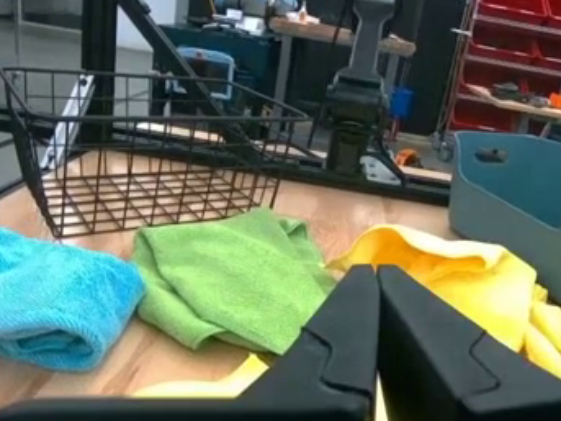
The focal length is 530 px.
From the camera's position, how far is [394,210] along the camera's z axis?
0.687 metres

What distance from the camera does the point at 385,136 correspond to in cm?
77.8

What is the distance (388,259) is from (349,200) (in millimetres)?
259

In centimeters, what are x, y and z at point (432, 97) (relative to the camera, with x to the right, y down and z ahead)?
(121.0, -89.4, 407.9)

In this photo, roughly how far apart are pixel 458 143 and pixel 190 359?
1.421ft

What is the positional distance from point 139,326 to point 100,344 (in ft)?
0.191

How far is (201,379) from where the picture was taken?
351 millimetres

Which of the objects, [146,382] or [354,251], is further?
[354,251]

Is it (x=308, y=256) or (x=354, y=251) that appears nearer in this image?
(x=354, y=251)

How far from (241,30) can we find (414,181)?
199.0cm

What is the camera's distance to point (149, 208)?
0.592 m

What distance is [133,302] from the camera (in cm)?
38.7

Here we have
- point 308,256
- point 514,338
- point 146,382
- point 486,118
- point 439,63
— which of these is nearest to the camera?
point 146,382

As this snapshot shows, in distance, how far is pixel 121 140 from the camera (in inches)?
30.47

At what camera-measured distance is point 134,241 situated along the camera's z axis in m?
0.476

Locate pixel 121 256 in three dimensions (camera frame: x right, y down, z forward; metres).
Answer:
(-0.141, 0.041, 0.491)

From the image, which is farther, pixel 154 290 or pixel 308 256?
pixel 308 256

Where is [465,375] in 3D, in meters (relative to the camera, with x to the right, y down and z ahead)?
(0.022, 0.020, 0.062)

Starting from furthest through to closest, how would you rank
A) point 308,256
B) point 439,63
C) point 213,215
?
point 439,63 > point 213,215 > point 308,256

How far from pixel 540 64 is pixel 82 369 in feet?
13.228

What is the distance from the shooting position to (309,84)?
128.86 inches

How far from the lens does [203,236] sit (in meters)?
0.474

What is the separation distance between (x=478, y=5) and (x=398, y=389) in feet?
13.696
